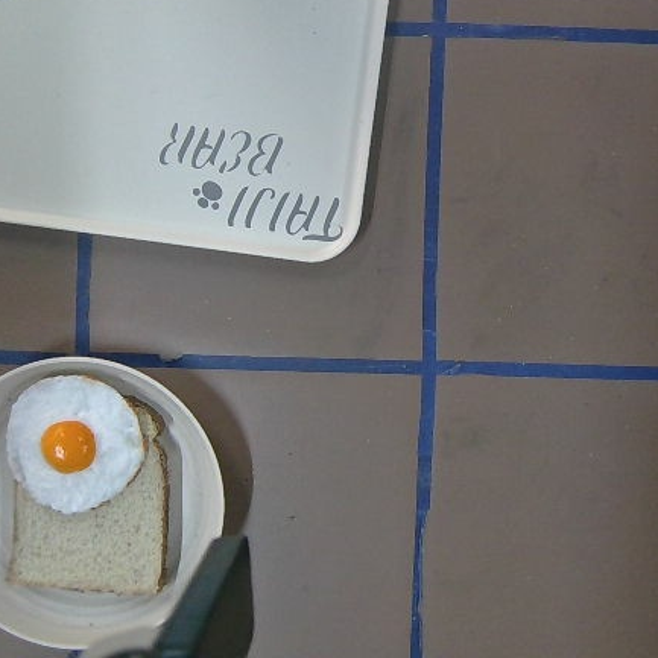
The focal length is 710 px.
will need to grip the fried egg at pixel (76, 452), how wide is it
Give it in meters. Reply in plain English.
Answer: About 0.090 meters.
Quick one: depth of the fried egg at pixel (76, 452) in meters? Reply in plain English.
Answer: The camera is 0.469 meters from the fried egg at pixel (76, 452).
